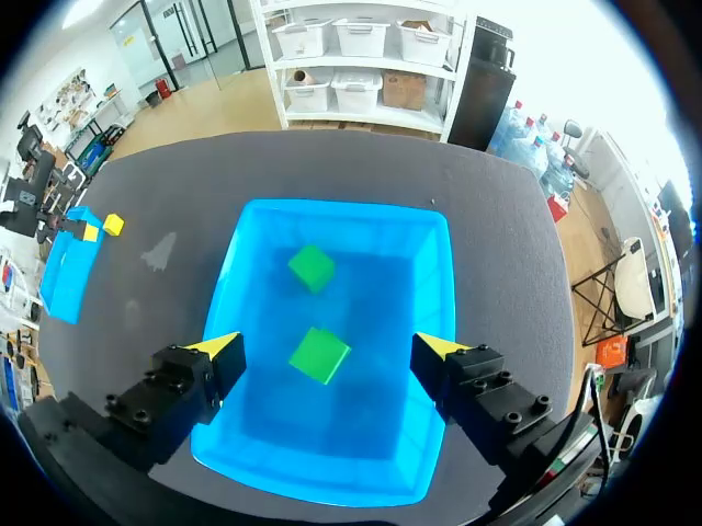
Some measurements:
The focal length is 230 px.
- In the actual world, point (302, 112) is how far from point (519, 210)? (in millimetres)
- 1476 mm
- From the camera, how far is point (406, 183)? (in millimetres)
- 277 mm
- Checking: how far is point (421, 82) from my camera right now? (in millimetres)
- 1056 mm
